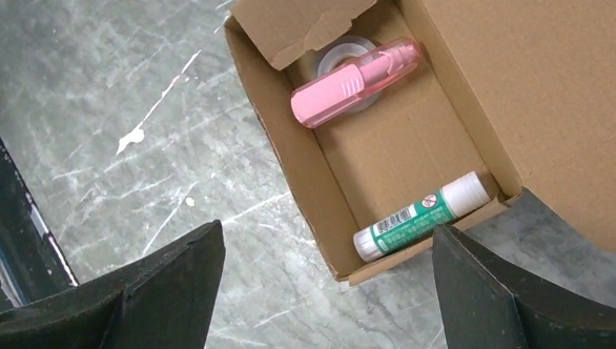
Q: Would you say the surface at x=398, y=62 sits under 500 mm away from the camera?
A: yes
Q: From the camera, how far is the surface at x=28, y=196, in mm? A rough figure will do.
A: 444
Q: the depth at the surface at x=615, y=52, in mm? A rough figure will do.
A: 186
